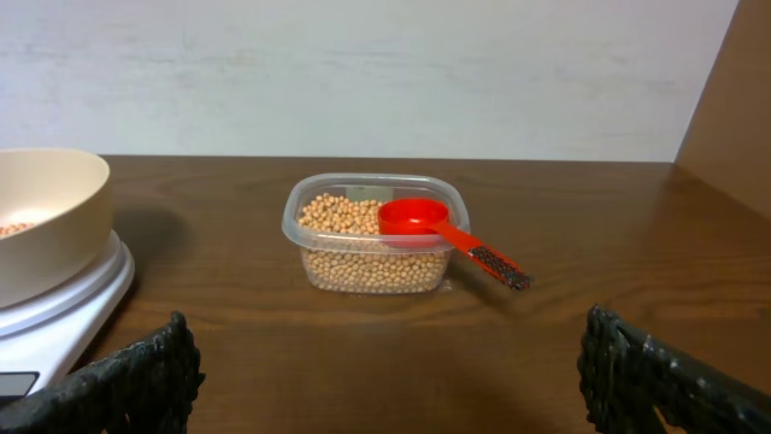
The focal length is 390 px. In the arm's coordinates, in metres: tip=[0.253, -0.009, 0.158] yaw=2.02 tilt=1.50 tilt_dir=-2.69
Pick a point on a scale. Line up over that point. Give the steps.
Scale: pixel (52, 323)
Where the gripper would land: below the picture
Offset right in the picture ≈ -0.236 m
Offset up in the picture ≈ 0.139 m
Picture right, in the arm's axes = (cos(yaw), sin(yaw)) = (cos(2.02), sin(2.02)) = (-0.434, 0.901)
Picture up, in the arm's axes = (-sin(yaw), cos(yaw)) = (-0.901, -0.434)
Move = offset right · picture right + offset up · picture up = -0.236 · (-0.434, 0.901) + 0.139 · (-0.901, -0.434) = (-0.023, -0.273) m
New position = tip + move = (0.253, -0.009) + (-0.023, -0.273) = (0.230, -0.282) m
Distance to move = √((-0.023)² + (-0.273)²) = 0.274 m
Lined up to begin with (within 0.02 m)? 0.274 ≥ 0.02, so no
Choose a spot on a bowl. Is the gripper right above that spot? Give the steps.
Bowl: pixel (54, 180)
Where the gripper would land: below the picture
Offset right in the picture ≈ -0.294 m
Offset up in the picture ≈ 0.251 m
Picture right, in the arm's axes = (cos(yaw), sin(yaw)) = (cos(2.02), sin(2.02)) = (-0.434, 0.901)
Picture up, in the arm's axes = (-sin(yaw), cos(yaw)) = (-0.901, -0.434)
Move = offset right · picture right + offset up · picture up = -0.294 · (-0.434, 0.901) + 0.251 · (-0.901, -0.434) = (-0.099, -0.374) m
New position = tip + move = (0.253, -0.009) + (-0.099, -0.374) = (0.154, -0.383) m
Distance to move = √((-0.099)² + (-0.374)²) = 0.387 m
Lined up (within 0.02 m)? 0.387 ≥ 0.02, so no
